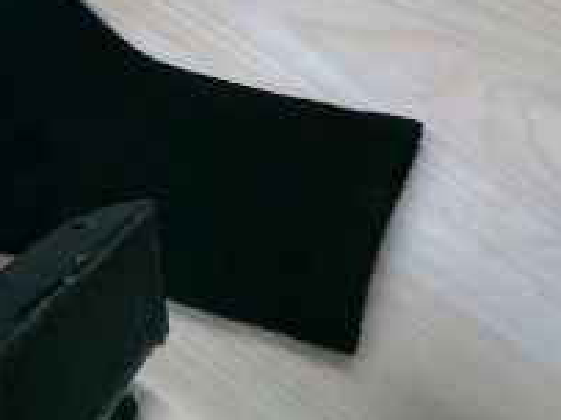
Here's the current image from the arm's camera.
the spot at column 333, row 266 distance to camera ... 17.1 cm.
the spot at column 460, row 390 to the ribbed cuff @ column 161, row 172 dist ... 11.0 cm.
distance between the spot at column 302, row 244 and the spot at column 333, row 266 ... 1.1 cm.
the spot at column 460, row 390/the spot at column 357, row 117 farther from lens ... The spot at column 357, row 117.
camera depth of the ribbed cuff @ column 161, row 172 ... 19.6 cm.
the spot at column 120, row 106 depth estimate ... 21.1 cm.
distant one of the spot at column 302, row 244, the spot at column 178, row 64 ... The spot at column 178, row 64.
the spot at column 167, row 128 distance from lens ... 20.3 cm.
